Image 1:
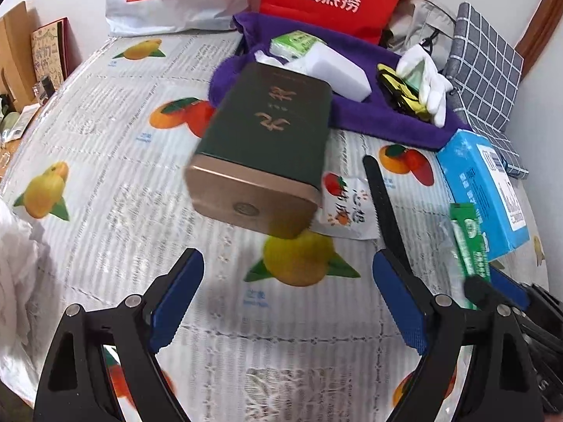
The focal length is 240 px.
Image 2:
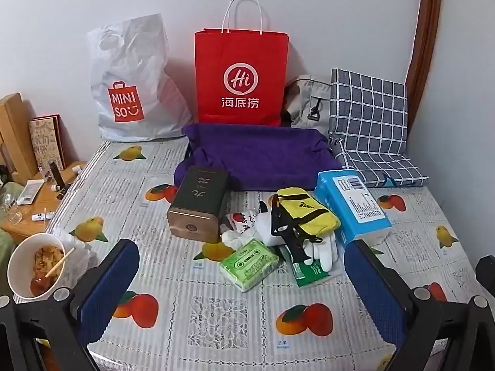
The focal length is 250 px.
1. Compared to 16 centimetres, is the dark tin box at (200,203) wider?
no
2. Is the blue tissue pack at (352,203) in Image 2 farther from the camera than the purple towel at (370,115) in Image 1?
yes
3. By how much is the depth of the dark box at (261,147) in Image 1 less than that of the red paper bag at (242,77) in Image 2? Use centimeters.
44.4 centimetres
